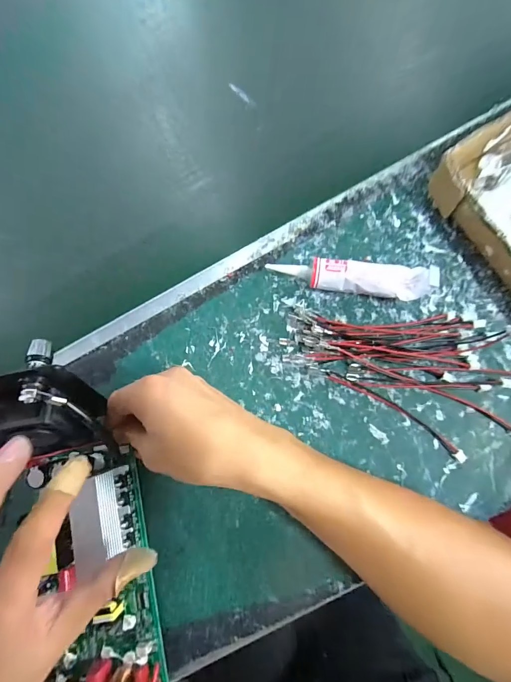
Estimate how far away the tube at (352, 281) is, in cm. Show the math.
Edge pixels: (265, 268), (439, 284)
Physical span ~ 14.5 cm
Span in the image = sqrt((439 - 265)**2 + (284 - 268)**2) = 175 px
Focal length ~ 340 px
Depth = focal length * physical span / span in the image = 340 * 14.5 / 175 = 28.2 cm
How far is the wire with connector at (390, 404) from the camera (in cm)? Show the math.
Edge pixels: (325, 371), (465, 460)
Physical span ~ 13.2 cm
Span in the image = sqrt((465 - 325)**2 + (460 - 371)**2) = 166 px
Depth = focal length * physical span / span in the image = 340 * 13.2 / 166 = 27.0 cm
